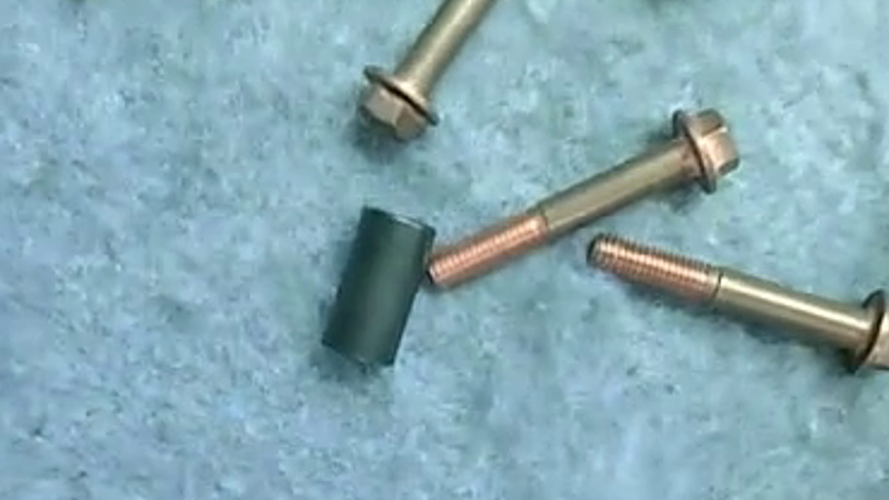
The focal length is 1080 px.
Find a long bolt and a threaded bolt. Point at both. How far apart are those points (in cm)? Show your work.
Long bolt: pixel (878, 332), depth ≈ 24.4 cm
Threaded bolt: pixel (700, 155), depth ≈ 23.9 cm
Difference across the image ≈ 5.7 cm
Depth difference = 24.4 - 23.9 = 0.5 cm
Straight-line distance = √(difference across the image² + depth difference²) = √(5.7² + 0.5²) = 5.7 cm
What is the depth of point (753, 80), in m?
0.253
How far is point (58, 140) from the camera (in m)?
0.258
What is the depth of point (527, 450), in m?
0.263
